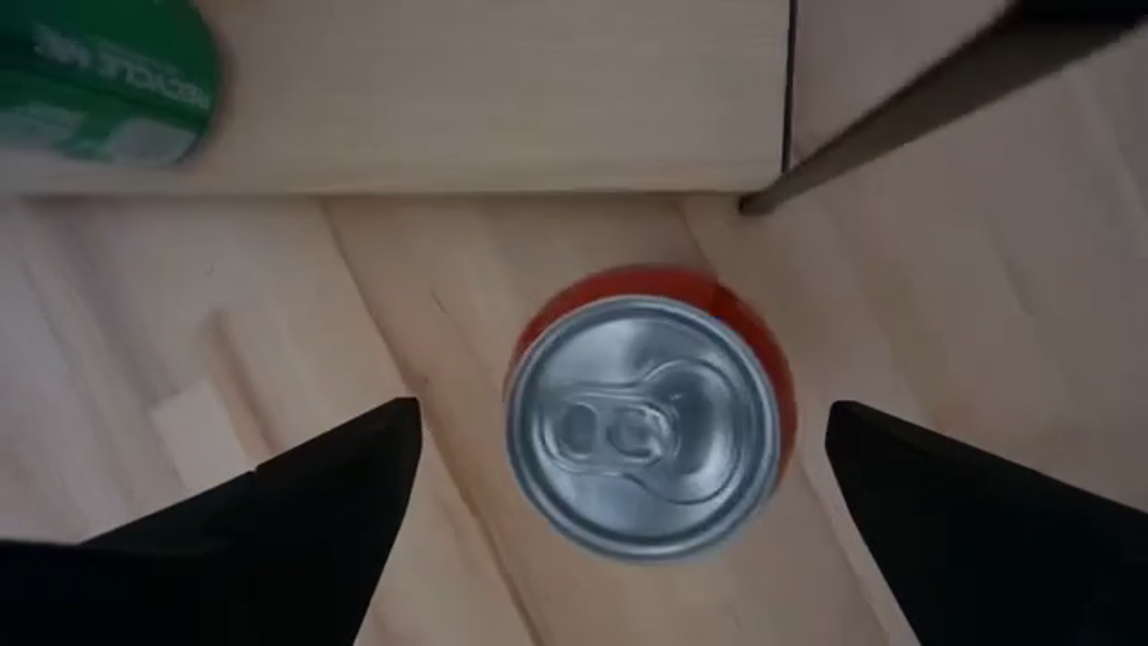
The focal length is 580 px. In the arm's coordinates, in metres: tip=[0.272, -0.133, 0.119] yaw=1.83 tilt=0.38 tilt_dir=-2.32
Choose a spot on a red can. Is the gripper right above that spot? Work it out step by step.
Red can: at (646, 422)
Spot straight below the gripper: (631, 429)
Error right in the picture: about 0.004 m
Error up in the picture: about 0.003 m
Picture right, in the arm's axes = (cos(yaw), sin(yaw)) = (cos(1.83), sin(1.83)) = (-0.256, 0.967)
Picture up, in the arm's axes = (-sin(yaw), cos(yaw)) = (-0.967, -0.256)
Move = error right * picture right + error up * picture up = 0.004 * (-0.256, 0.967) + 0.003 * (-0.967, -0.256) = (-0.004, 0.003) m
Target = tip + move = (0.272, -0.133) + (-0.004, 0.003) = (0.268, -0.130) m
Length of the move = sqrt((-0.004)^2 + 0.003^2) = 0.005 m
Lined up (within 0.02 m)? 0.005 < 0.02, so yes
